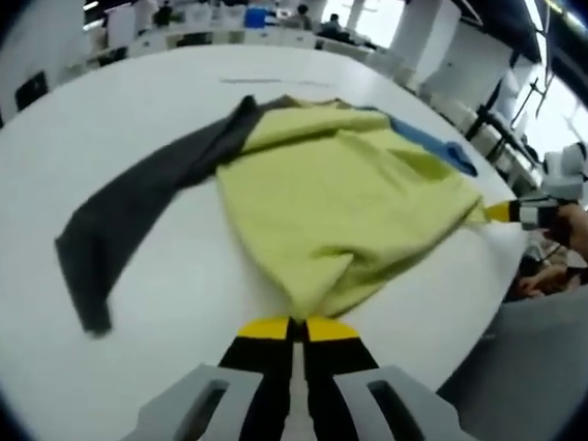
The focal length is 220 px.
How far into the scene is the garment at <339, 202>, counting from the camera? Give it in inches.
about 8.1in
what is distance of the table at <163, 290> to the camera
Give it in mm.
about 130mm
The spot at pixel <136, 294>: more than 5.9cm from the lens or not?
yes
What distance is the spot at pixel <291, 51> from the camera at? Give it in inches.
about 28.8in
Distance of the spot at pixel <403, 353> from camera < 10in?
yes
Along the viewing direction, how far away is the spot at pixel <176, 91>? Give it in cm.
about 32.1cm
